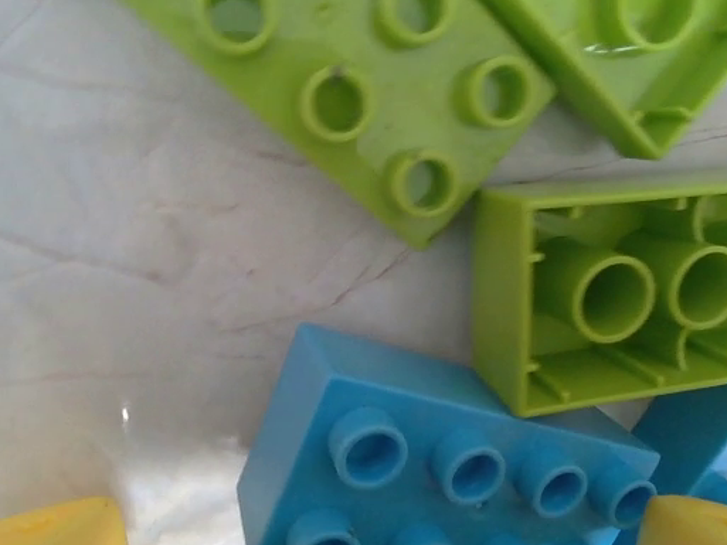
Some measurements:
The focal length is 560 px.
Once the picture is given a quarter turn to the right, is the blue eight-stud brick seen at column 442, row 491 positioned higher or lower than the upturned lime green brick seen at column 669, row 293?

higher

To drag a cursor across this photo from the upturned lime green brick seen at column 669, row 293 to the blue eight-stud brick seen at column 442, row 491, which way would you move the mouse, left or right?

left

